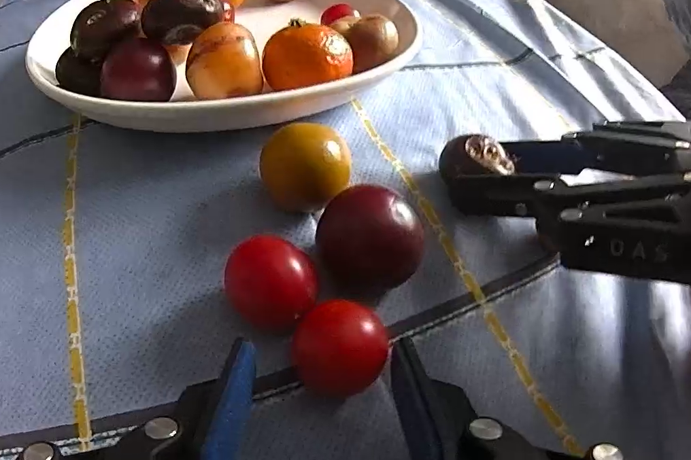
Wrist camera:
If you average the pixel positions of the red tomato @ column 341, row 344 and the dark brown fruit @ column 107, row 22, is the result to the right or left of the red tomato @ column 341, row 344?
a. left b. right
a
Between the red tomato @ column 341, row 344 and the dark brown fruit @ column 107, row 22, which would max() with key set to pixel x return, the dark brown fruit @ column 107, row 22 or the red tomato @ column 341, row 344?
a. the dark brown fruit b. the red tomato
b
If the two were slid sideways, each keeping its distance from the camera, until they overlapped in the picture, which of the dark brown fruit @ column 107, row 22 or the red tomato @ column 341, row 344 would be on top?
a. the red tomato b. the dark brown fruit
a
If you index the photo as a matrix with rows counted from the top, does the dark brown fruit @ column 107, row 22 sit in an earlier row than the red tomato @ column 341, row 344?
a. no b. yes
b
